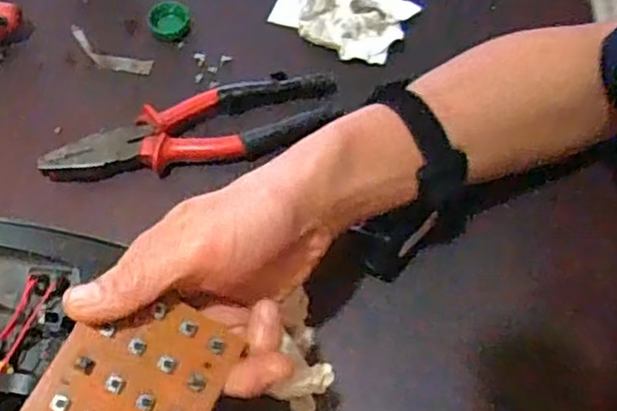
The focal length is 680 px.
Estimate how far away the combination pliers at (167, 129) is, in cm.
48.3
